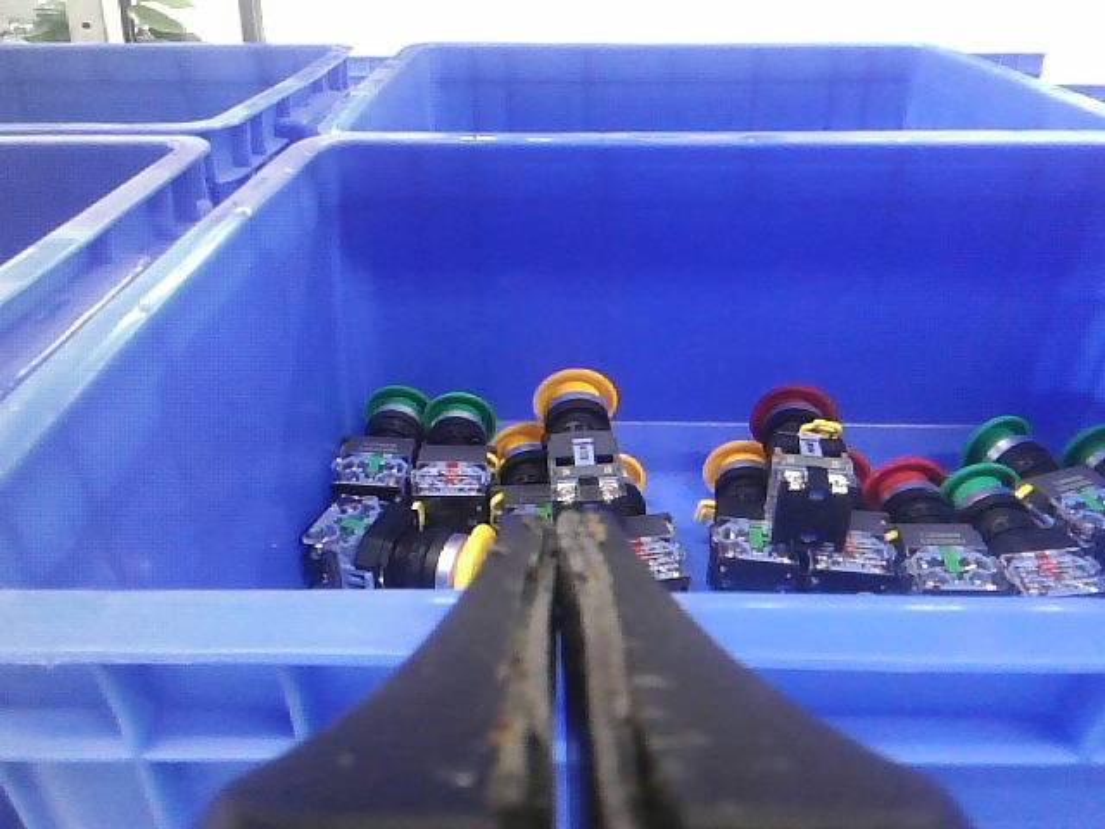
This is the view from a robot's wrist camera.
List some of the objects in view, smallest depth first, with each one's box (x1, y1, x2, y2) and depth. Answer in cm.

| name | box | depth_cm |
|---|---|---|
| blue plastic bin | [0, 133, 1105, 829] | 23.8 |
| blue plastic bin | [0, 136, 211, 399] | 30.4 |
| blue plastic bin | [0, 43, 349, 200] | 68.6 |
| blue plastic bin | [323, 45, 1105, 133] | 70.0 |

